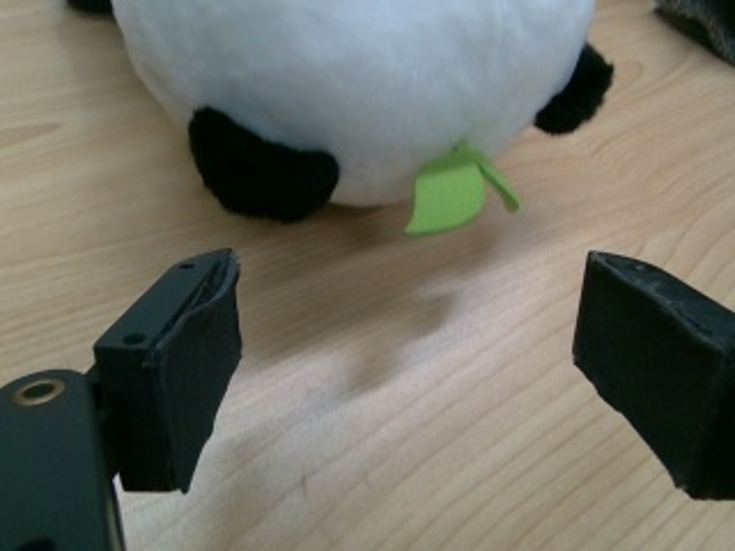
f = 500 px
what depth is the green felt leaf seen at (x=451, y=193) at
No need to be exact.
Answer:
Roughly 0.13 meters from the viewpoint.
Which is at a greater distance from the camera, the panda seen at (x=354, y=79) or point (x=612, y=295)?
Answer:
Looks like the panda seen at (x=354, y=79).
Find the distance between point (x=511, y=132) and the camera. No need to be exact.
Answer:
That's 0.14 meters.
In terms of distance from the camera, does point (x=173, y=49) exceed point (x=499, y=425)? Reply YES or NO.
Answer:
NO
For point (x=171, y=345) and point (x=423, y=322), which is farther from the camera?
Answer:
That would be point (x=423, y=322).
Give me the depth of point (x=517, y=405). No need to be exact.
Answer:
About 0.15 meters from the camera.
